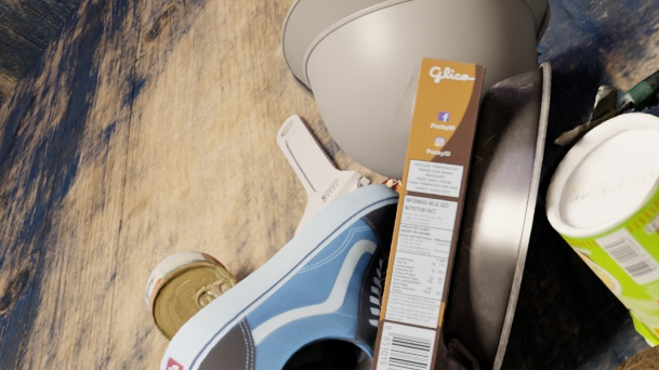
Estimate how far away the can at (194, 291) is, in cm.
93.1
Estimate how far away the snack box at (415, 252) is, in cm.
74.6
